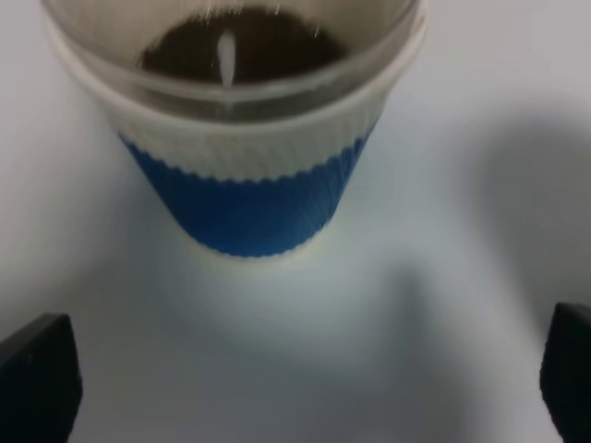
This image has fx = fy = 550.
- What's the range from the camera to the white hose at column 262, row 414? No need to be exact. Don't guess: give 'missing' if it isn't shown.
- missing
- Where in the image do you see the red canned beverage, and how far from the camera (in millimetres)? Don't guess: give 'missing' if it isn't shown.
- missing
- In this picture, how far from the camera is the surface at column 230, row 327? No need to be exact.
- 169 millimeters
- What depth does the camera see the surface at column 41, row 83 at? No need to be exact.
- 204 millimeters
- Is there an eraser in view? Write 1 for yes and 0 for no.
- 0
- Point to the beverage. Don't guess: give 'missing' if it isn't shown.
- column 241, row 41
